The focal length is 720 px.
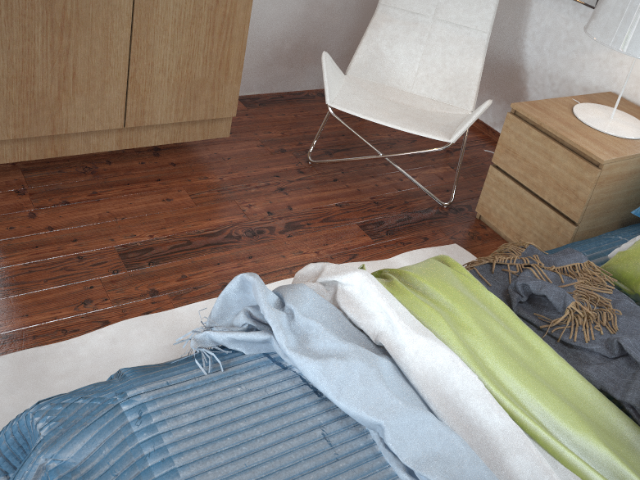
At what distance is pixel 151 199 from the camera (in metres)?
2.58

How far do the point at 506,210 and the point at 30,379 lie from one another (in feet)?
5.65

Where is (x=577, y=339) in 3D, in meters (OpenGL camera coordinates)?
(0.63, -0.24, -1.80)

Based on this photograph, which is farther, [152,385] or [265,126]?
[265,126]

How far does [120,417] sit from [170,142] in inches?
55.6

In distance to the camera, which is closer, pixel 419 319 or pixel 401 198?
pixel 419 319

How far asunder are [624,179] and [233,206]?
139cm

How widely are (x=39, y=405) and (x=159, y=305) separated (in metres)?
0.64

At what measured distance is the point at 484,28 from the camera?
301cm

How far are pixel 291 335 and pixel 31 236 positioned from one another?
112 cm

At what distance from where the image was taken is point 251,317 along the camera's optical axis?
171 cm

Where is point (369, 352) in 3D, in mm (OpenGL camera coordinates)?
(105, -235, -1590)

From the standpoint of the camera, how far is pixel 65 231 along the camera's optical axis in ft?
7.73

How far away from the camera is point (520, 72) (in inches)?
130

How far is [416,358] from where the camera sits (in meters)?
1.62

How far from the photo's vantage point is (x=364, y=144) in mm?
3236

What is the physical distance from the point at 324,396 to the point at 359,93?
1659mm

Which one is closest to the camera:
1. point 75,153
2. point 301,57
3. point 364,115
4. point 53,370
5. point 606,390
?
point 606,390

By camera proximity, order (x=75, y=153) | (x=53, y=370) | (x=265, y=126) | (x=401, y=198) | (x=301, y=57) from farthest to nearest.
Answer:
(x=301, y=57) → (x=265, y=126) → (x=401, y=198) → (x=75, y=153) → (x=53, y=370)

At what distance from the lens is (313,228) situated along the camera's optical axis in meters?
2.62

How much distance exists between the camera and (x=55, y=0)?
2.11 m

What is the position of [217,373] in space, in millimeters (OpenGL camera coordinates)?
(-216, -277, -1590)

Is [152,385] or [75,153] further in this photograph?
[75,153]
